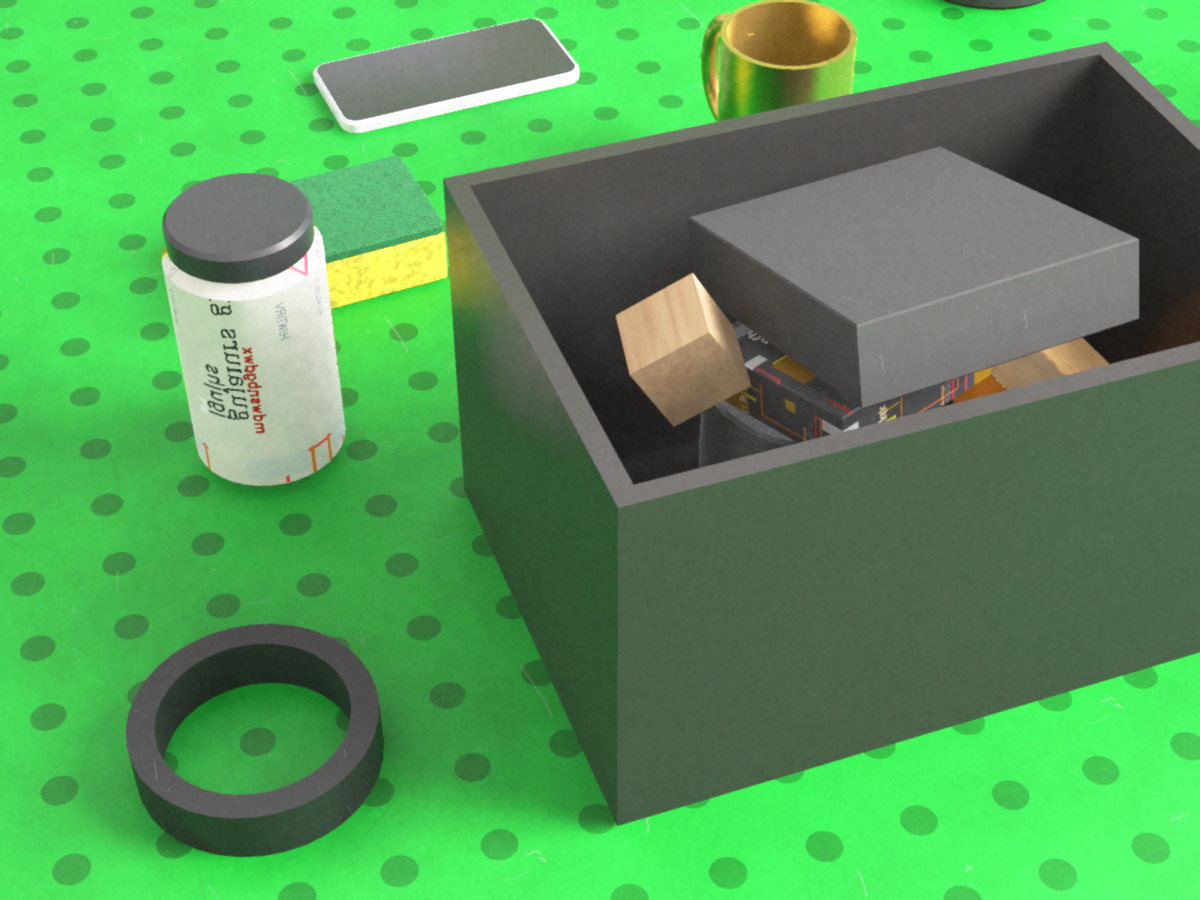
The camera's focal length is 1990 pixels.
Pixel (351, 85) has a depth from the camera of 44.9 inches.
The camera sees pixel (127, 746) at a depth of 30.1 inches.
The camera's distance to the jar near (254, 328) comes out to 33.0 inches.
Pixel (582, 274) appears at a camera distance of 32.9 inches.
